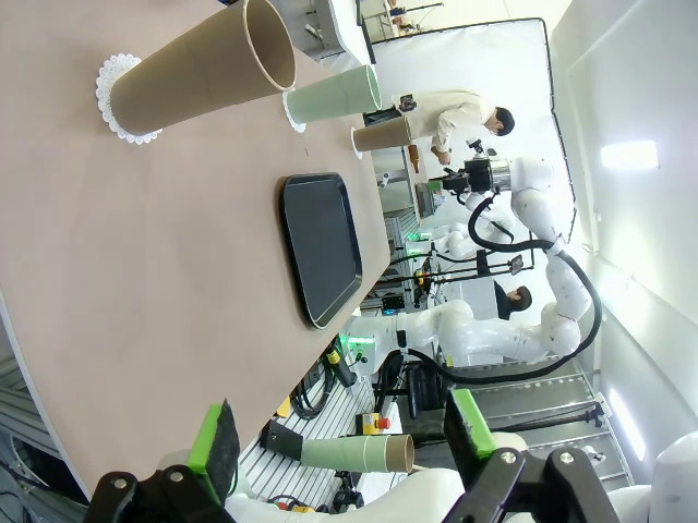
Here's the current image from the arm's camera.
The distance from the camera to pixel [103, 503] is 6.8 cm.
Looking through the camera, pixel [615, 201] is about 314.9 cm away.
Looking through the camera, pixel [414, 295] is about 267.1 cm away.
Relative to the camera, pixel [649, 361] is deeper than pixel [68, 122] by 255.5 cm.
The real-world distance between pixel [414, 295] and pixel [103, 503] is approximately 265.6 cm.
